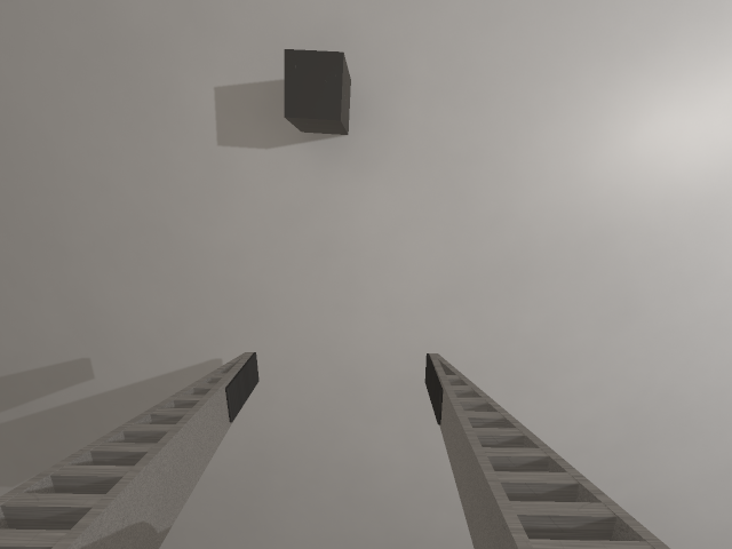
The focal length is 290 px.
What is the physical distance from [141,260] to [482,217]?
24.2cm

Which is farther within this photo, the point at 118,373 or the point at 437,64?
the point at 118,373

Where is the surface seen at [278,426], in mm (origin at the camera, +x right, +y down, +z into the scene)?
(-73, 126, 237)

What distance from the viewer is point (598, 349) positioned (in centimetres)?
20.4

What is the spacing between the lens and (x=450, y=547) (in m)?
0.258

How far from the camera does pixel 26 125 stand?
189 millimetres

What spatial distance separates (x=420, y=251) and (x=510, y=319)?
8.2 centimetres

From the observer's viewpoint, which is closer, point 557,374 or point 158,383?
point 557,374

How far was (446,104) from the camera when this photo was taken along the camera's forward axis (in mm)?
172

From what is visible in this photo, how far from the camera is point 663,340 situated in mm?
199

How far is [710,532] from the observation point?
237 mm

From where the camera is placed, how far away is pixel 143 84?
0.179 metres

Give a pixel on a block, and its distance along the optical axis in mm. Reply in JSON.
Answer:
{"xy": [317, 90], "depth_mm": 144}

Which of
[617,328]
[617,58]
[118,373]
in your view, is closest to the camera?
[617,58]

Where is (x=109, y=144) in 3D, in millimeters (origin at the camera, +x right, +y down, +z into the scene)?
(-170, -86, 189)

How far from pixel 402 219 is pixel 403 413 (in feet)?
0.498

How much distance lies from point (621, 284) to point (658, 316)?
3.6cm

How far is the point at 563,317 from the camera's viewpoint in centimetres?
20.0
